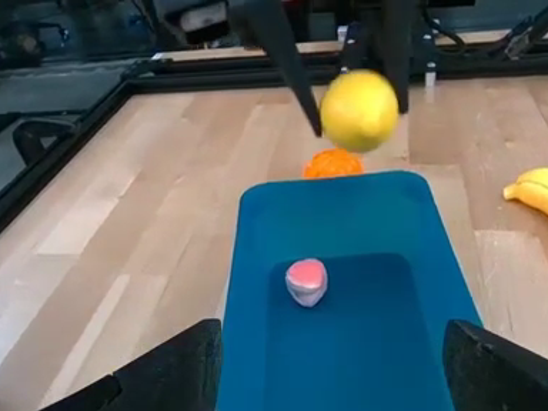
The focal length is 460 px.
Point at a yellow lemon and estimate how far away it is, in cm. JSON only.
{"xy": [361, 100], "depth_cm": 23.5}
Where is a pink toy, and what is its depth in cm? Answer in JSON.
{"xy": [307, 273], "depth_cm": 31.2}
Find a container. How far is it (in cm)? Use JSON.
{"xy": [336, 407], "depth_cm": 26.3}
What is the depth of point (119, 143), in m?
0.554
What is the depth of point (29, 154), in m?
0.556
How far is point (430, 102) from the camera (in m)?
0.548
